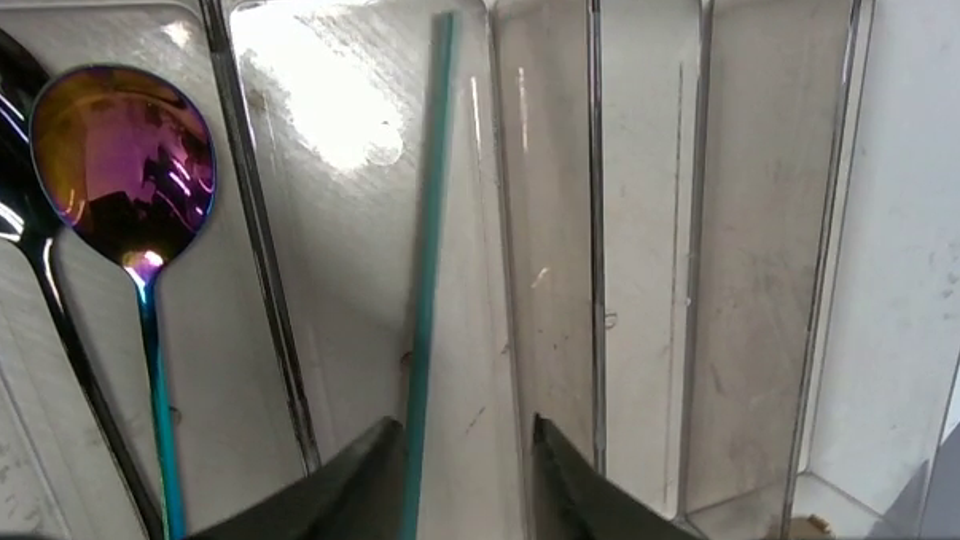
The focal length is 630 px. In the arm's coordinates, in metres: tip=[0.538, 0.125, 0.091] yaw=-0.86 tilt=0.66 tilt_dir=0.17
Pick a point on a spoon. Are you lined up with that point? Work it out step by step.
Spoon: pixel (121, 144)
Going straight down, the gripper lands at: (397, 344)
Error right in the image ≈ -0.068 m
Error up in the image ≈ 0.064 m
Image right, in the arm's axes = (cos(yaw), sin(yaw)) = (cos(-0.86), sin(-0.86)) = (0.652, -0.758)
Image up, in the arm's axes = (-sin(yaw), cos(yaw)) = (0.758, 0.652)
Move = error right × image right + error up × image up = -0.068 × (0.652, -0.758) + 0.064 × (0.758, 0.652) = (0.004, 0.093) m
Target = tip + move = (0.538, 0.125) + (0.004, 0.093) = (0.542, 0.218) m
Distance to move = √(0.004² + 0.093²) = 0.093 m
Lined up (within 0.02 m)? 0.093 ≥ 0.02, so no
